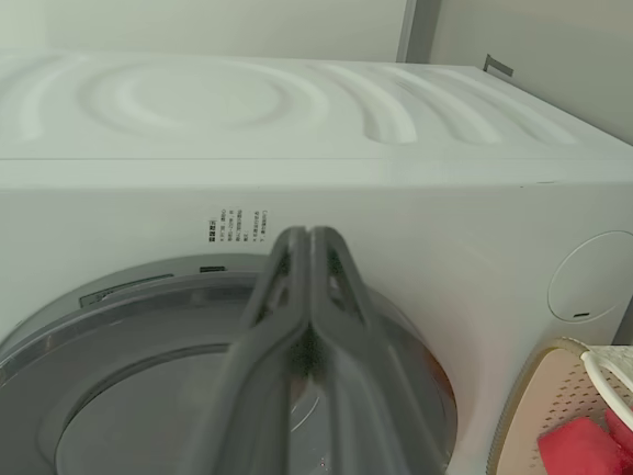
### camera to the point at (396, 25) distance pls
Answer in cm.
Depth: 92.4 cm.

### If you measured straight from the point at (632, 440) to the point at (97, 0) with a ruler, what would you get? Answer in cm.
Roughly 87.4 cm.

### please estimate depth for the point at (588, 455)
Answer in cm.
The depth is 49.8 cm.

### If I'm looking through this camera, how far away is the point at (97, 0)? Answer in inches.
Around 31.4 in.

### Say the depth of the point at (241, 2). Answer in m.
The point at (241, 2) sits about 0.846 m away.

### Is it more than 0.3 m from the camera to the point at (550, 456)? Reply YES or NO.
YES

